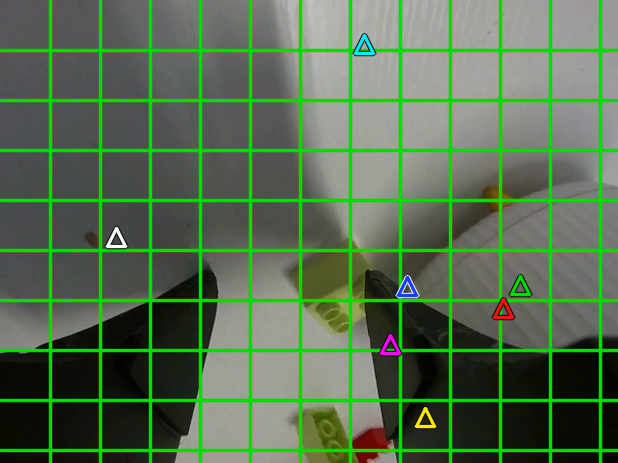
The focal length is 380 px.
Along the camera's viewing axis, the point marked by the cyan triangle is 106 mm out.
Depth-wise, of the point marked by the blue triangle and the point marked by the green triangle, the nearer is the point marked by the green triangle.
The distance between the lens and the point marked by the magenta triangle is 103 mm.
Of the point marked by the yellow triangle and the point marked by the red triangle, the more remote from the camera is the point marked by the red triangle.
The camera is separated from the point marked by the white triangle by 121 mm.
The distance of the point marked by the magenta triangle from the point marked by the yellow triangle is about 29 mm.
